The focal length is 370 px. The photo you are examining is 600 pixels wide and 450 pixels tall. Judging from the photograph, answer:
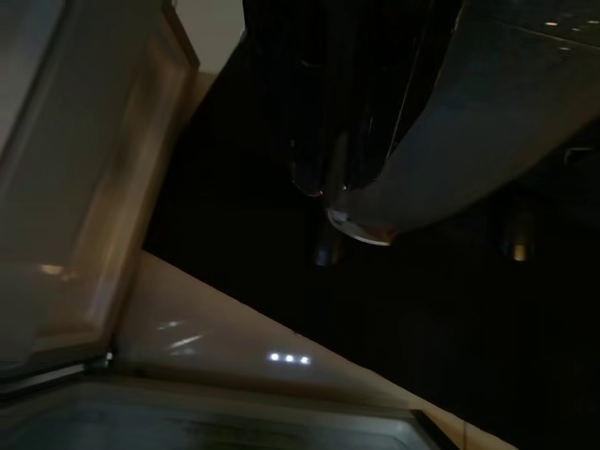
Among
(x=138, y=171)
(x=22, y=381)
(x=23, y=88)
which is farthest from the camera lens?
(x=138, y=171)

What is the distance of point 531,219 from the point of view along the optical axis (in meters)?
0.601

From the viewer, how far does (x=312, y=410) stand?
50.4 cm

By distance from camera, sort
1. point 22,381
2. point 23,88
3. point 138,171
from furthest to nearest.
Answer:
point 138,171 > point 22,381 > point 23,88

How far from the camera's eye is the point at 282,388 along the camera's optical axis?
0.581 metres

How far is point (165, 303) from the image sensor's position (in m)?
0.616

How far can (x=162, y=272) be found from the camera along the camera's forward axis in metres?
0.628

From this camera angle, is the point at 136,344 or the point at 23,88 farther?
the point at 136,344

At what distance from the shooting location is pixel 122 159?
539mm

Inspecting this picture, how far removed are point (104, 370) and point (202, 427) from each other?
8.38 inches

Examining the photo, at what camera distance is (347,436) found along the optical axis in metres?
0.474

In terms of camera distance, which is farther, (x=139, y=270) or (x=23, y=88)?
(x=139, y=270)

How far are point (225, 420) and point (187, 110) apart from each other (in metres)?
0.516

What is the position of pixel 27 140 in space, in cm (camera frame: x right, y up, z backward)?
(-20.7, 7.1, -28.2)

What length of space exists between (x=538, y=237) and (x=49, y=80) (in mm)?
674

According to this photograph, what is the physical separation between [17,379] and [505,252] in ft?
2.284

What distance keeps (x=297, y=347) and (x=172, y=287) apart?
0.231 meters

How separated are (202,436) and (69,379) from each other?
0.217 m

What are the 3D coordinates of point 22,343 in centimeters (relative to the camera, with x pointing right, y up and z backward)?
(-25.0, -10.0, -33.3)

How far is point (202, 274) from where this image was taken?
61.7 centimetres

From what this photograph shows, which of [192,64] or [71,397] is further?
[192,64]

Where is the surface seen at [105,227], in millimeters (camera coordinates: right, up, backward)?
(-277, 7, -531)

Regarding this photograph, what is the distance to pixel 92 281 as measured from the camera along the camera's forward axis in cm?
52.5
